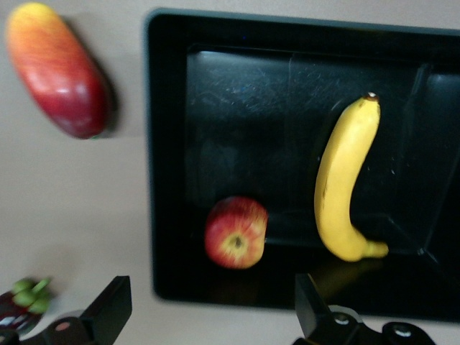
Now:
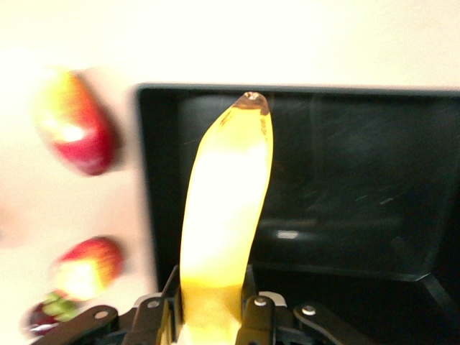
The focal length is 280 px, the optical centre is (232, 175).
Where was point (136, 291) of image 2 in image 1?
hidden
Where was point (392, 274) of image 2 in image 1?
[394, 251]
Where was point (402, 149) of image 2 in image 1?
[413, 120]
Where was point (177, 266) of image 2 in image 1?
on the gripper
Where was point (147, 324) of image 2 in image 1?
on the gripper
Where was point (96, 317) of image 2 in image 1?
on the gripper
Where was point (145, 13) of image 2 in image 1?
out of view
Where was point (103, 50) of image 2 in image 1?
out of view
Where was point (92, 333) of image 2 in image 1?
on the gripper
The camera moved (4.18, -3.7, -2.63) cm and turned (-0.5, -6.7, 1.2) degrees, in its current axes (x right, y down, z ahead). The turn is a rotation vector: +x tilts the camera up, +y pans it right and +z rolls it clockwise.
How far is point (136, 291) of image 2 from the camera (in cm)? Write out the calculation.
Match in image 1: hidden, so can't triangulate
Depth ~ 41.9 cm
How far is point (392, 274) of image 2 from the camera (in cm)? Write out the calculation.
Match in image 1: (394, 251)
Lens distortion: small
Without the rotation = (394, 251) rotated by (0.5, 6.7, -1.2) degrees = (442, 250)
Disparity in x = 442 - 392 = 50 px
Pixels from centre = 442 - 232 = 210 px
Depth = (focal length * move right - pixels from centre * move ahead) / disparity = (280 * 4.18 - 210 * (-2.63)) / 50 = (1170.4 - (-552.3)) / 50 = 1722.7 / 50 = 34.5 cm
